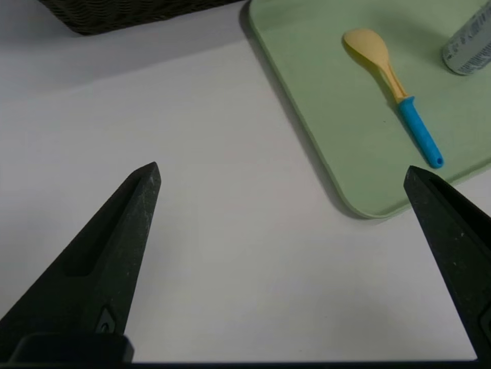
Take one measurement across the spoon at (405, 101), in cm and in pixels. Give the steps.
Real span: about 15.8 cm
Opposite edges: (355, 29), (439, 150)
Apparent span = sqrt((439 - 355)^2 + (150 - 29)^2) = 147 px
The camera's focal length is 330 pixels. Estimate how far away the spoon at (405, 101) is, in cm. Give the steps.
Distance from the camera = focal length * real span / apparent span = 330 * 15.8 / 147 = 35.5 cm
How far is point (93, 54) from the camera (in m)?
0.314
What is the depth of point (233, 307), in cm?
26.4
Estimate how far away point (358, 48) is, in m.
0.351
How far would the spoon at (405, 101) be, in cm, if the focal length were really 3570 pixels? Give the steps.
Distance from the camera = focal length * real span / apparent span = 3570 * 15.8 / 147 = 383.7 cm
